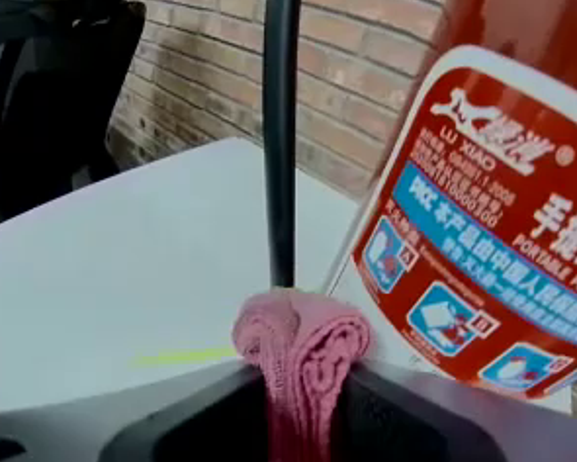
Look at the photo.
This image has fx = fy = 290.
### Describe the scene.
A gripper holds a bunched pink cloth over a white table. A red container with a printed label of Chinese text and small pictures is on the right, and a thin black pole stands in the middle. A brick wall and a dark object are in the background.

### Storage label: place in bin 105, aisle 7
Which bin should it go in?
Bin 105

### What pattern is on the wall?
Rows of bricks

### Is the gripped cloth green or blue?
Pink

### How long would a straight line from pixel 243,290 to the bunched pink cloth near 300,384 be? Tell me briefly.
About 0.271 m.

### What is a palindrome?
A palindrome is a word or phrase that reads the same forwards and backwards.

### Depth estimate for the bunched pink cloth near 300,384, please. Tell me briefly.
Looks like 0.096 m.

